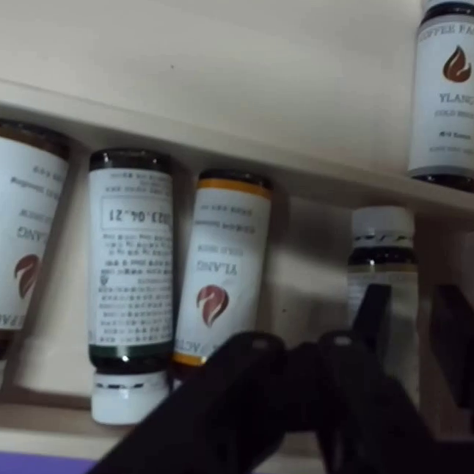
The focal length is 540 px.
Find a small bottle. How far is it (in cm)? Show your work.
Pixel: (234, 192)
Endpoints: (185, 272), (260, 283)
Apparent span = √((260 - 185)² + (283 - 272)²) = 76 px
True span ≈ 2.3 cm
Depth = focal length × true span / apparent span = 540 × 2.3 / 76 = 16.3 cm
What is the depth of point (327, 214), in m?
0.193
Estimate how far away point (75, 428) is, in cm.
15.1
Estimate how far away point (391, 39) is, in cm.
20.3
